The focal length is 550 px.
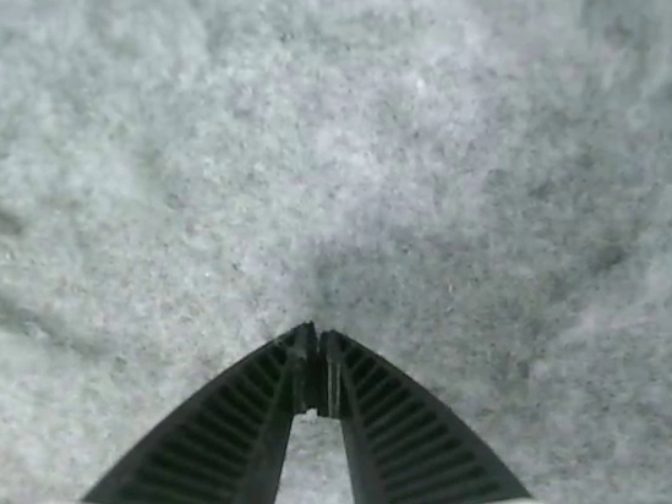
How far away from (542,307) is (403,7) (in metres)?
0.075

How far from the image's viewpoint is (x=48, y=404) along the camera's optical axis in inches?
5.24

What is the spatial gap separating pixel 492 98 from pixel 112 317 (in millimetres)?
101

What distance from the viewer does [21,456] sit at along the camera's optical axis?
0.441 ft

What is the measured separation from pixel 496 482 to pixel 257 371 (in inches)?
1.91

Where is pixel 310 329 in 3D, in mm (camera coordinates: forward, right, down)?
(126, -6, 18)

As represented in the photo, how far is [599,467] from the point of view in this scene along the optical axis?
0.416ft

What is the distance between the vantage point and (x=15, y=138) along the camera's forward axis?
0.423ft

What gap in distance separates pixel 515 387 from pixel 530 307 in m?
0.019

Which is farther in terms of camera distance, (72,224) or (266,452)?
(72,224)

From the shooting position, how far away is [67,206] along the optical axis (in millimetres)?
130

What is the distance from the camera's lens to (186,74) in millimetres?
126

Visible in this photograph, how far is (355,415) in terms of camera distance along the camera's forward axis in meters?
0.097

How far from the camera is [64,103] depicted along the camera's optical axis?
0.128 metres

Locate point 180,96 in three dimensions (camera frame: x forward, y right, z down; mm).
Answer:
(126, -35, -35)

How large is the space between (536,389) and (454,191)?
1.97 inches

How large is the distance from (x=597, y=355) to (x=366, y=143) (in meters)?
0.072

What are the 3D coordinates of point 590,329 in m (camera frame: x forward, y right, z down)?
(0.125, 0.059, 0.018)

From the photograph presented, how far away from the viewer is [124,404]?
13.2 centimetres

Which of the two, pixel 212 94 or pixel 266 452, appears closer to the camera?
pixel 266 452
